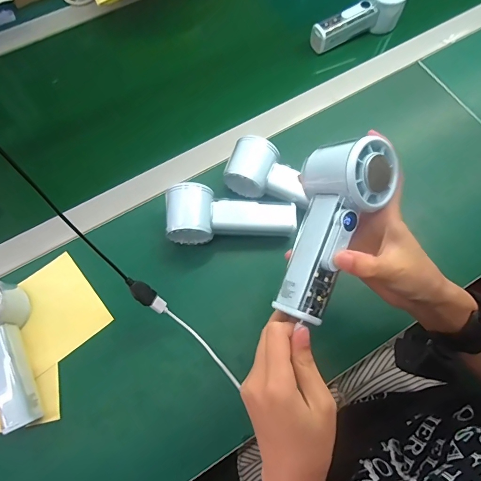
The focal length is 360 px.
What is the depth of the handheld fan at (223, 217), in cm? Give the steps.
Edges: (165, 212), (297, 212)
Real size ≈ 15.3 cm
Size in the image = 297 - 165 = 132 px
Distance = focal length × real size / size in the image = 360 × 15.3 / 132 = 41.7 cm
